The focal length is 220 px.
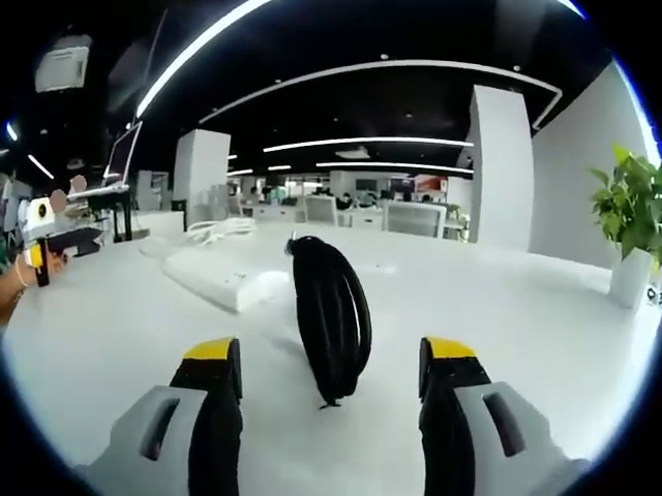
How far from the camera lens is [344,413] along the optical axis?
108 millimetres

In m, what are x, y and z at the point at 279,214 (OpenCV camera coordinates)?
(-0.676, -0.439, 2.876)

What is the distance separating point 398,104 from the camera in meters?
2.970

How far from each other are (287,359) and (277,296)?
0.367ft

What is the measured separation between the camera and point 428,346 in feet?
0.284

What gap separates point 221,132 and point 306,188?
101.06 inches

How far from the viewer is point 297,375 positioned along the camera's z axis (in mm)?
139

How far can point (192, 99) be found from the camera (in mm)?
2656

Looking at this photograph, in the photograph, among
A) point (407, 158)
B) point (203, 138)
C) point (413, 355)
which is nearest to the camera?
point (413, 355)

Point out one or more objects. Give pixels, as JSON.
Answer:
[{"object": "upright black coiled charger cable", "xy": [329, 315]}]

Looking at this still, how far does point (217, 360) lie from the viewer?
0.257 ft

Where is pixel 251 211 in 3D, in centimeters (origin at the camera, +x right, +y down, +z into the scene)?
(-119.2, -54.4, 316.3)

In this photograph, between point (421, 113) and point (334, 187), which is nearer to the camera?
point (421, 113)

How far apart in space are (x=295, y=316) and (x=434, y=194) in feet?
17.573

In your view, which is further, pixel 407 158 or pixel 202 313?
pixel 407 158

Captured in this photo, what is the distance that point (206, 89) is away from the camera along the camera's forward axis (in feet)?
8.063

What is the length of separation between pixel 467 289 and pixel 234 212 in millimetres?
3609

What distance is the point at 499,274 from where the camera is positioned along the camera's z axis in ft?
1.249
